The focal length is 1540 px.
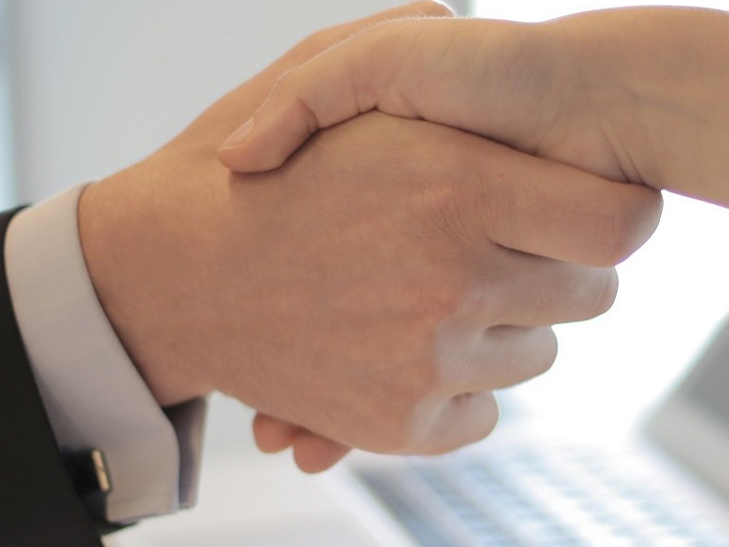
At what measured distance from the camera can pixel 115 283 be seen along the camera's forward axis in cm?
75

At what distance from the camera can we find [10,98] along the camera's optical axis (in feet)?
10.2

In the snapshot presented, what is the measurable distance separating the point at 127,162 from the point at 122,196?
249cm

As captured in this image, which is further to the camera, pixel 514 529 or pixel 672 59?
pixel 514 529

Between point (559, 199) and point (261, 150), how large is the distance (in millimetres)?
147

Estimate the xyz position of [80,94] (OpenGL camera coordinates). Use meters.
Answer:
(-0.57, 0.36, -3.15)

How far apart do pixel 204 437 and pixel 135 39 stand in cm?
234

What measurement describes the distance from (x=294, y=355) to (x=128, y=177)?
125 millimetres

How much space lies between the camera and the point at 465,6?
312cm

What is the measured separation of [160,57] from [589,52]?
254 cm

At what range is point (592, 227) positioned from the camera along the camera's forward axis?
0.71 m

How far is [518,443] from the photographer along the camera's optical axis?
1047 millimetres

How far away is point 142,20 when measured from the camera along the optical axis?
10.3 feet

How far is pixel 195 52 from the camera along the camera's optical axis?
3162 mm

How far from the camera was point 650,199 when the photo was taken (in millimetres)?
714

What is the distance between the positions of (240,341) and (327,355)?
4 cm

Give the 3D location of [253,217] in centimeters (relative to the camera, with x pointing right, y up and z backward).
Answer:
(-5, 3, -75)

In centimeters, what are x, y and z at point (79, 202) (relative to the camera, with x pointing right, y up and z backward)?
(-14, 4, -78)

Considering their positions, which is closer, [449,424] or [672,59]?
[672,59]

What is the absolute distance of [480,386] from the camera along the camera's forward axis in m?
0.80
